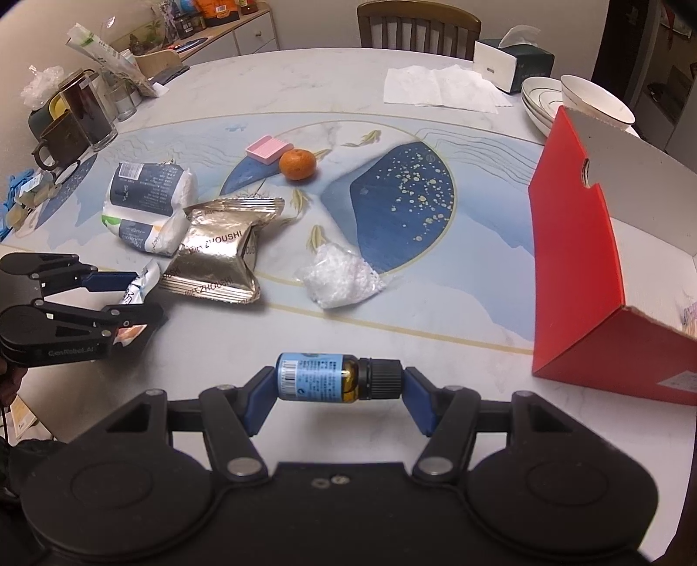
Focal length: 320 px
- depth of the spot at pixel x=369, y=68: 46.6cm
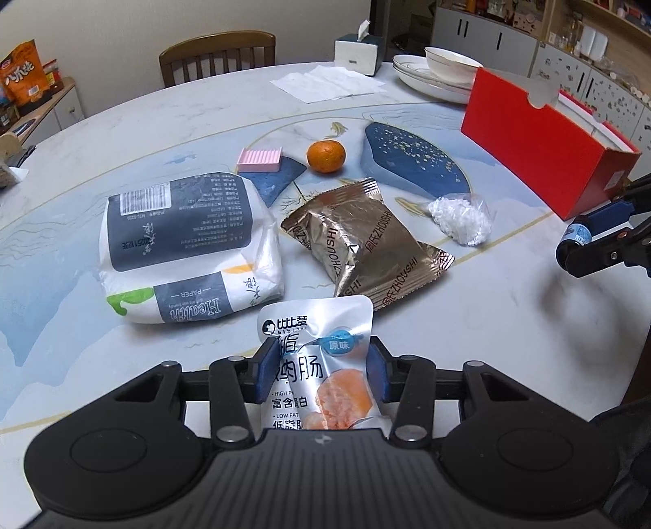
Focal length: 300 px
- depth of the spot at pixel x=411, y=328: 19.0cm
